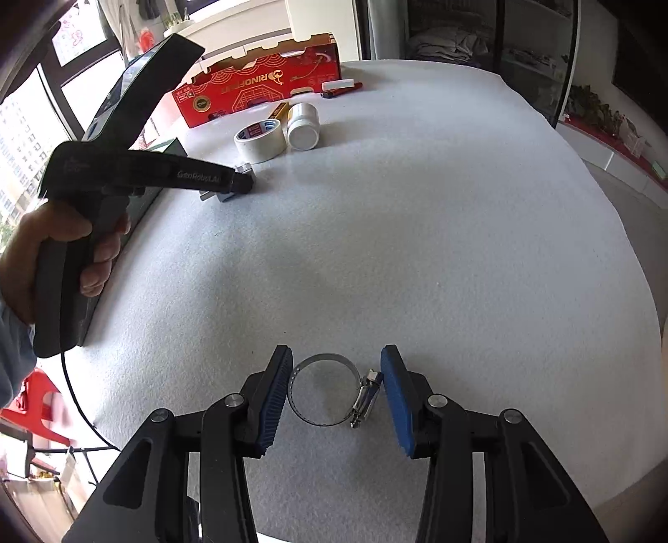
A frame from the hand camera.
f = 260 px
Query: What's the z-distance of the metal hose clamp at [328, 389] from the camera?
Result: 0.128 m
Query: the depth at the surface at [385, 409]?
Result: 0.119 m
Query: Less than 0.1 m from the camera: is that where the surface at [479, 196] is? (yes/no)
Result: no
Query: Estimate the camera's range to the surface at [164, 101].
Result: 1.027 m
